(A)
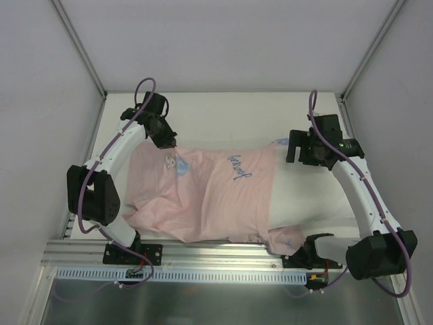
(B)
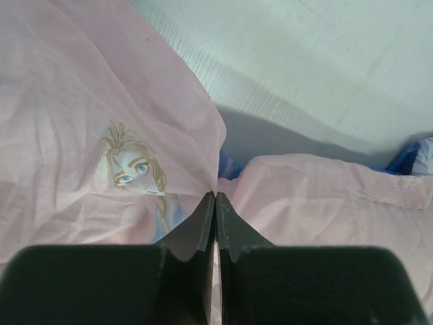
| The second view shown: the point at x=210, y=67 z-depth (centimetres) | 24.8 |
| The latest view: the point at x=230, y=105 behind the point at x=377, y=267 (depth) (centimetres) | 24.4 |
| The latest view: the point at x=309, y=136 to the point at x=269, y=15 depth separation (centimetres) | 9.2 |
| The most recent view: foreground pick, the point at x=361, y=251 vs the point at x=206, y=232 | point at x=361, y=251 |
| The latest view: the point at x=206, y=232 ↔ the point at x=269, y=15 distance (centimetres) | 22.8 |
